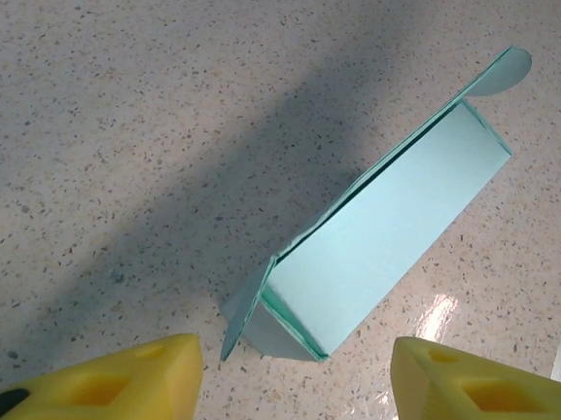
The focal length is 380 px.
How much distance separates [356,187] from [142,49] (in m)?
0.228

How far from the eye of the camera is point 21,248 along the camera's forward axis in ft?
0.745

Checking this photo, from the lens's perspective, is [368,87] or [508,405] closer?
[508,405]

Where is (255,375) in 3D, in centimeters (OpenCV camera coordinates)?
(-1.5, 9.9, 22.3)

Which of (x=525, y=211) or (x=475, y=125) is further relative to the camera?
(x=525, y=211)

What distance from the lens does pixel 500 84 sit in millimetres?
189

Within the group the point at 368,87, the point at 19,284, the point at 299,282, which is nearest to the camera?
the point at 299,282

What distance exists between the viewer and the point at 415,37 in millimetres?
367

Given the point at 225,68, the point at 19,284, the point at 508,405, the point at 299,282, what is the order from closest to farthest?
1. the point at 508,405
2. the point at 299,282
3. the point at 19,284
4. the point at 225,68

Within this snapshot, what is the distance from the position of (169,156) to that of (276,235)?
0.094m

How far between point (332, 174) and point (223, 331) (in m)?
0.138

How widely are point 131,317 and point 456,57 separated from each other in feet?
1.201

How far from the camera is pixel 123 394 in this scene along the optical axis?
0.209 ft

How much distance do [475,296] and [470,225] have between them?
0.056 m

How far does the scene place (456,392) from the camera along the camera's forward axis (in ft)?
0.206

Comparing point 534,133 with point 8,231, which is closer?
point 8,231

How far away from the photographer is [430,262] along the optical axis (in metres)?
0.274

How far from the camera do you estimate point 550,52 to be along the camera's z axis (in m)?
0.399

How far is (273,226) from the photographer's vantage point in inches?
10.34

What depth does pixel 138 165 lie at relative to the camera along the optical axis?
261mm

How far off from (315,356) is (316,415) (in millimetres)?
108

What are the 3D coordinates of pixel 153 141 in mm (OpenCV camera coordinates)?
(-90, -48, 270)

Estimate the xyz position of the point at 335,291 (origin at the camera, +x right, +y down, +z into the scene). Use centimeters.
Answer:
(2.2, 3.1, 14.6)
